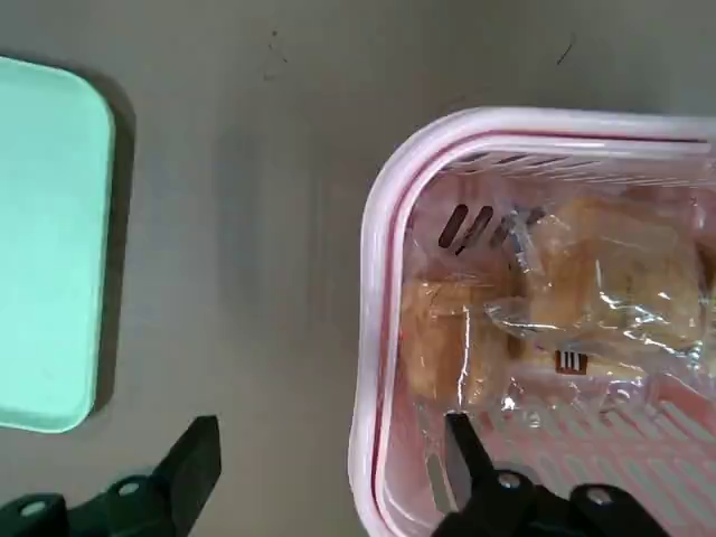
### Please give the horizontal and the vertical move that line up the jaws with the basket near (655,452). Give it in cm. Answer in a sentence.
It needs 19.2cm right and 7.1cm down.

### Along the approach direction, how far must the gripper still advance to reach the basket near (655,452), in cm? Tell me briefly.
Around 10.5cm to go.

